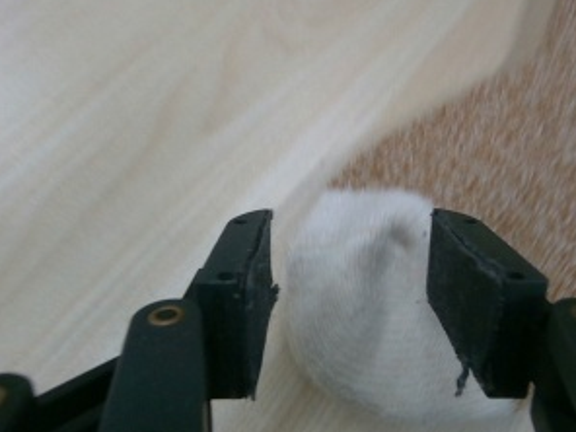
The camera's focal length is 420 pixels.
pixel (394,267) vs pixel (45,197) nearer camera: pixel (394,267)
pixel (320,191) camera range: 6.9 inches
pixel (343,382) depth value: 5.3 inches
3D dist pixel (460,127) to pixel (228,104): 4.0 inches
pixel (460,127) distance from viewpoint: 6.8 inches
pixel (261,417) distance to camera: 5.5 inches
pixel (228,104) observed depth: 7.4 inches
